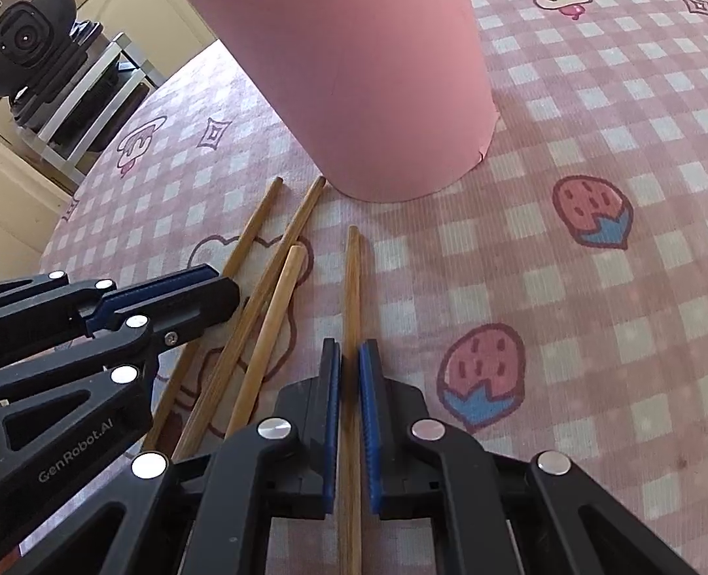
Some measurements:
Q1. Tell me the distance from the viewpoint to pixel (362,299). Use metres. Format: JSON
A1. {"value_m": 0.138}

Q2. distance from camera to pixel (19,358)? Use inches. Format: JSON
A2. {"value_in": 4.2}

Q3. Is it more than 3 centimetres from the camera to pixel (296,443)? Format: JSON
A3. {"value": true}

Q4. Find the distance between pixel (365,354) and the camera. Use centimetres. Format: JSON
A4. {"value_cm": 11.4}

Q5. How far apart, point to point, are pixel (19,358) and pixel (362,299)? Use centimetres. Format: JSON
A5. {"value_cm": 12.8}

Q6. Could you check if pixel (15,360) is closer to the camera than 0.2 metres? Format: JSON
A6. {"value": true}

